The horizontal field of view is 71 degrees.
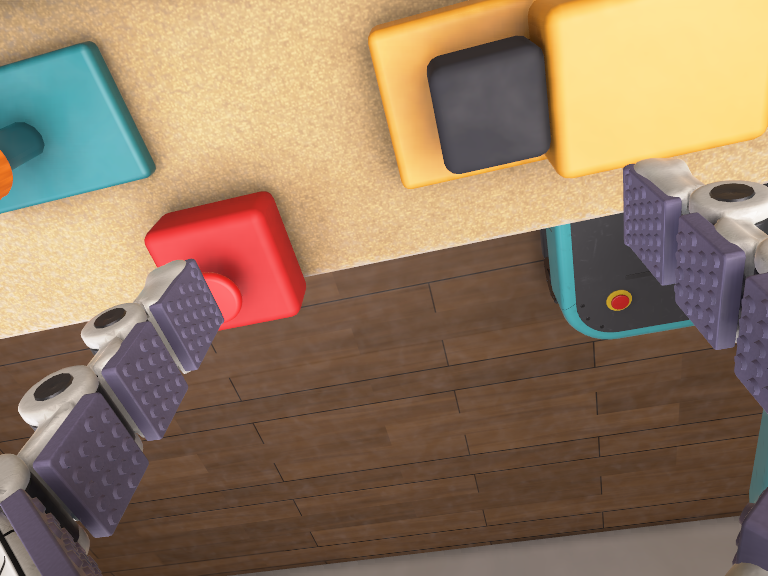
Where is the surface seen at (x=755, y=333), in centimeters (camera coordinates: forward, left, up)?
(8.9, -6.2, -0.8)

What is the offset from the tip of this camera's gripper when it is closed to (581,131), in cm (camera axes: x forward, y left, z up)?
(13.3, -9.8, 7.1)

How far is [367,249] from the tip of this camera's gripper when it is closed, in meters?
0.27

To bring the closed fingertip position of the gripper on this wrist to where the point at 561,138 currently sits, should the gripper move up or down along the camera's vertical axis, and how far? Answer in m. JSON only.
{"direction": "up", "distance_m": 0.069}

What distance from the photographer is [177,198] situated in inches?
15.79

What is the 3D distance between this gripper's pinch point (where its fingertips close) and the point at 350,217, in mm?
261

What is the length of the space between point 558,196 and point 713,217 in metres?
0.30

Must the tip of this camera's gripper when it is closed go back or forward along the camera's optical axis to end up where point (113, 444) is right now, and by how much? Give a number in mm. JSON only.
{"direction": "back", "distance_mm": 41}

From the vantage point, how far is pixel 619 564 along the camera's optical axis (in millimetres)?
1713

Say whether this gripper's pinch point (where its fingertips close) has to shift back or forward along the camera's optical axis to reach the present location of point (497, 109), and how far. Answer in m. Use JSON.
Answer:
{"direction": "forward", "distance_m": 0.133}

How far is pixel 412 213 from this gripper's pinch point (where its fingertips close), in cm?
25.7

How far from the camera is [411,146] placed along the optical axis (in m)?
0.34

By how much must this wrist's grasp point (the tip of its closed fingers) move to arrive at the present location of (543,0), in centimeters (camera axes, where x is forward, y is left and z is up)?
(13.2, -7.8, 14.0)

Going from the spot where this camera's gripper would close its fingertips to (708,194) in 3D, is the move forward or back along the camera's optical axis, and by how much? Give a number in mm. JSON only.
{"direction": "back", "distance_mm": 39}

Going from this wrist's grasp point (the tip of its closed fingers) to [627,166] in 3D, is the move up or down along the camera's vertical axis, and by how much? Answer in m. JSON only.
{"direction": "up", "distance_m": 0.019}

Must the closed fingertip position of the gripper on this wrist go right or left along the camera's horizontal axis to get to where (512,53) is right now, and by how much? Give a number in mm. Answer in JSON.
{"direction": "right", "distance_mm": 59}

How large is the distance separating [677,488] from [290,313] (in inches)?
68.23

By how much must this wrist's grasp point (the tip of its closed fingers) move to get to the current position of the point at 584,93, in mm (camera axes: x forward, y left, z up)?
(123, -96, 88)

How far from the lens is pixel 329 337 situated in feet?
4.61

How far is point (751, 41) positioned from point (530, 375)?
126.9cm
